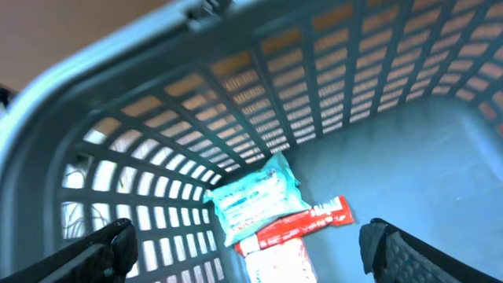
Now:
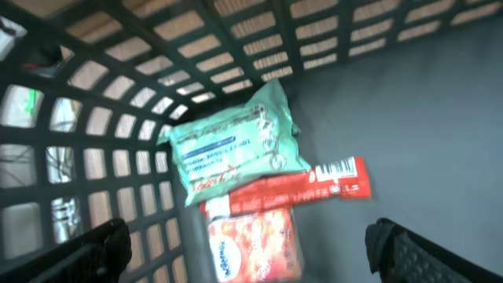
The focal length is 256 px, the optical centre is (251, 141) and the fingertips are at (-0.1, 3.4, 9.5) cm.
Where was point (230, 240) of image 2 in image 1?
[263, 267]
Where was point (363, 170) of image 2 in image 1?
[345, 204]
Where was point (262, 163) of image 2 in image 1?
[278, 207]
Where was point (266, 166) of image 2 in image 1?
[281, 209]
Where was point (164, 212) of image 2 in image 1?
[209, 253]
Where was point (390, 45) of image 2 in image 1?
[345, 126]
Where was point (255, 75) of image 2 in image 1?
[266, 150]
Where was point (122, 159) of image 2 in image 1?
[185, 214]
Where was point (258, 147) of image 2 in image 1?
[275, 197]
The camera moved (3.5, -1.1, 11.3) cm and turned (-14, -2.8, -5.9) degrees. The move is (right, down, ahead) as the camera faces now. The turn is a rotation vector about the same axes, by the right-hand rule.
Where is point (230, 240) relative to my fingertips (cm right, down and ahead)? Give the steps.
Match in image 1: (263, 267)
Lens distortion: small
Without the rotation = (263, 267) rotated by (14, 2.8, 5.9) degrees = (265, 198)
Parallax in y = 198 - 240 = -42 px
Pixels from centre = 198 - 141 = 57 px
Depth = (focal length × move down - pixels from centre × move ahead) / parallax = (256 × (-1.1) - 57 × 11.3) / (-42) = (-281.6 - 644.1) / (-42) = -925.7 / (-42) = 22.0 cm
Right of the camera = (x - centre x) × depth / focal length = (230 - 251) × 22.0 / 256 = -1.8 cm
Down from the camera = (y - centre y) × depth / focal length = (240 - 141) × 22.0 / 256 = 8.5 cm
Offset = (right, down, depth) - fingertips = (-1.8, 8.5, 22.0) - (-0.1, 3.4, 9.5) = (-1.7, 5.1, 12.5) cm
Between the fingers? no
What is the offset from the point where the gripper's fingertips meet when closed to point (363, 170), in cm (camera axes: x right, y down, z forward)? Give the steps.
Match in image 1: (345, 204)
Lens distortion: small
Without the rotation = (345, 204) rotated by (14, 2.8, 5.9) degrees = (352, 151)
Parallax in y = 151 - 170 = -19 px
Pixels from centre = 151 - 141 = 10 px
Depth = (focal length × move down - pixels from centre × move ahead) / parallax = (256 × (-1.1) - 10 × 11.3) / (-19) = (-281.6 - 113) / (-19) = -394.6 / (-19) = 20.8 cm
Right of the camera = (x - centre x) × depth / focal length = (363 - 251) × 20.8 / 256 = 9.1 cm
Down from the camera = (y - centre y) × depth / focal length = (170 - 141) × 20.8 / 256 = 2.4 cm
Offset = (right, down, depth) - fingertips = (9.1, 2.4, 20.8) - (-0.1, 3.4, 9.5) = (9.2, -1.0, 11.3) cm
Between the fingers? no
